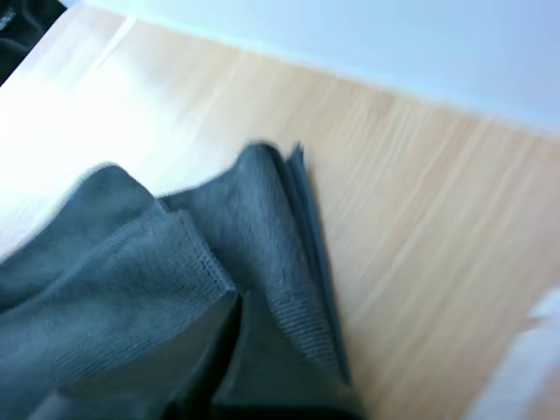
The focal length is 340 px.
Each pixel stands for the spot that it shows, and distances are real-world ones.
**Judging from the image, how far is the spot at column 299, row 66 from the spot at column 492, row 276? A rough figure will do.**
around 146 mm

**How far does the camera sit from the spot at column 388, row 182? A rough figure will do.**
around 143 mm

**From this vantage point, how far off is the spot at column 486, row 218? A rough figure will do.**
around 121 mm

**Estimate the real-world distance between the spot at column 509, row 77 and the spot at column 357, row 354. A rough figure will do.**
around 122 mm

**Please report the distance between the lens and the spot at column 357, row 354. A rough figure will do.**
around 126 mm

**Tell me the distance from the viewpoint to the spot at column 509, row 77. A rough figure will do.**
around 131 mm

**How far is the spot at column 299, row 66 from where the picture was taken? A rough figure will do.**
around 194 mm

**Depth estimate for the spot at column 492, row 276, please. A rough figure will do.**
around 113 mm

